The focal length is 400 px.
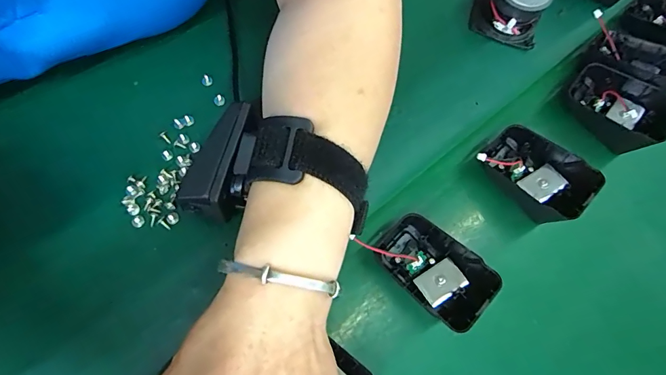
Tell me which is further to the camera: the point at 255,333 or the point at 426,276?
the point at 426,276

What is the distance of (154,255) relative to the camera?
0.245m

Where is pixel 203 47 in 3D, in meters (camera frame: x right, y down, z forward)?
(-0.094, -0.101, 0.289)

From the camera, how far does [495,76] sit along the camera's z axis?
1.011 ft

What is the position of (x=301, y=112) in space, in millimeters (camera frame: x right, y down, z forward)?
(-16, -38, 204)

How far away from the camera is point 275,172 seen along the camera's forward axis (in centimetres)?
19.3

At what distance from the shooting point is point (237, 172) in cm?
22.0

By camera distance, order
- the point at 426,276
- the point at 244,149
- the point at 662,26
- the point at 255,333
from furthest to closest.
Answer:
1. the point at 662,26
2. the point at 426,276
3. the point at 244,149
4. the point at 255,333

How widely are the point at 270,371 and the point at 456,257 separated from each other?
13.6 centimetres

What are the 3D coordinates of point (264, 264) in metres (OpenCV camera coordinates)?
(-0.031, 0.035, 0.181)

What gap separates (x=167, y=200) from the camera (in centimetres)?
25.2

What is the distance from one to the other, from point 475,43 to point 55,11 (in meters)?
0.280

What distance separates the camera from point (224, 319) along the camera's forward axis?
177 millimetres

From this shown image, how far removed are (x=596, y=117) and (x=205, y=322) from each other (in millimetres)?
296

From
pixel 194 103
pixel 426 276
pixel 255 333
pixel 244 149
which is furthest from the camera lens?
pixel 194 103

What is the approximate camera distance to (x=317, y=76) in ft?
0.672

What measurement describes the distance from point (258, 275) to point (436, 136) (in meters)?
0.180

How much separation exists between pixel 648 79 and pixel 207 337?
0.338 m

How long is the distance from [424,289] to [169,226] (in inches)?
6.43

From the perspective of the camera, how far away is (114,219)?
24.8cm

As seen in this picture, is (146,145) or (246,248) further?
(146,145)

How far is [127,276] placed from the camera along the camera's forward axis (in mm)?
239

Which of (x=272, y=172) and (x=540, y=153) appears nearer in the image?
(x=272, y=172)
